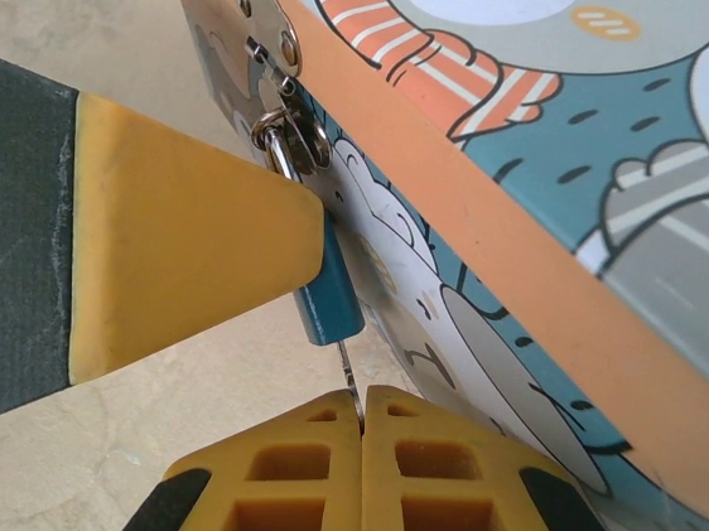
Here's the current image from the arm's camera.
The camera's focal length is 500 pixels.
Measured sideways from the fingers, the position of the padlock near [332, 298] is 6 mm to the left.
Aiming the end effector at the padlock near [332, 298] requires, in the camera image, a move up.
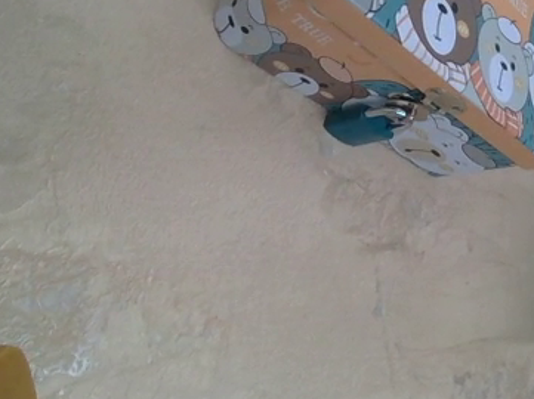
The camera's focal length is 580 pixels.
Measured sideways from the fingers, the position of the padlock near [361, 117] is 23 mm to the right.
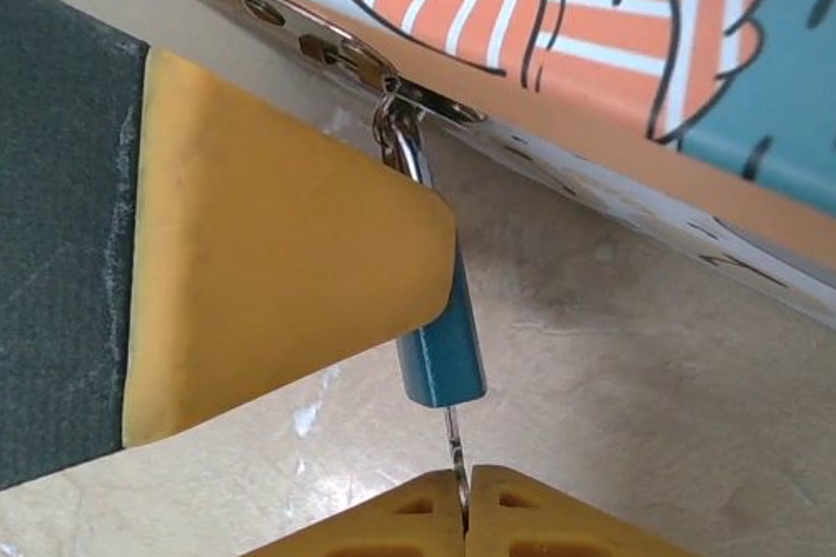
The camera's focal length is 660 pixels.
Measured sideways from the fingers, the position of the padlock near [441, 347] is 4 mm to the left.
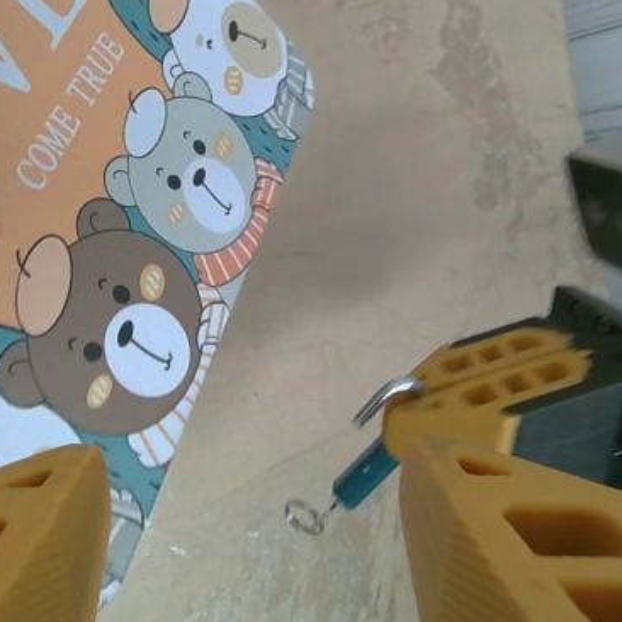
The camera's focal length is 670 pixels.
Measured sideways from the fingers, the position of the key near [305, 510] is 27 mm to the right.
